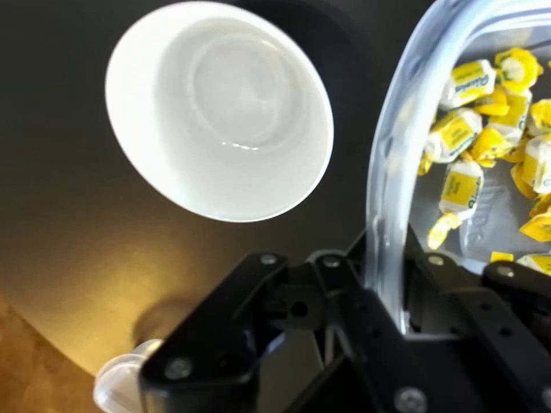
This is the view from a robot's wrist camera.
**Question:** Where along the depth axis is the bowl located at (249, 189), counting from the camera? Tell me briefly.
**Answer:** Close to 35.4cm.

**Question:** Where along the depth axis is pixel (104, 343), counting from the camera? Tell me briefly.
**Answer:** Close to 63.2cm.

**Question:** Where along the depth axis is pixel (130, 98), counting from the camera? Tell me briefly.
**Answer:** Close to 32.2cm.

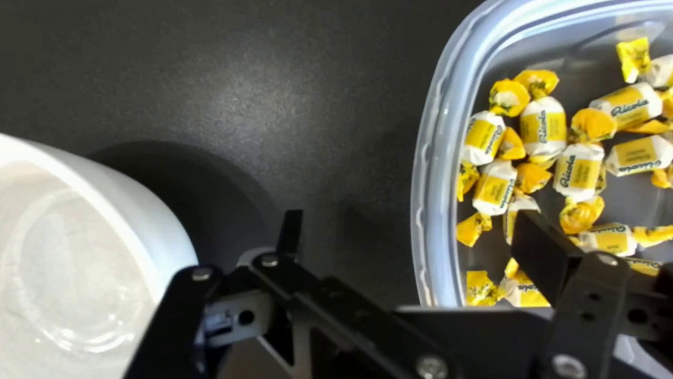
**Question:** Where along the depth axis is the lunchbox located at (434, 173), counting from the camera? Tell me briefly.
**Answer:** Close to 16.5cm.

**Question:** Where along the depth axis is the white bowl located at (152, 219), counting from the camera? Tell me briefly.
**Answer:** Close to 15.2cm.

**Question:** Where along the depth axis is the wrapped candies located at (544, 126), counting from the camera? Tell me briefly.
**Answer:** Close to 18.6cm.

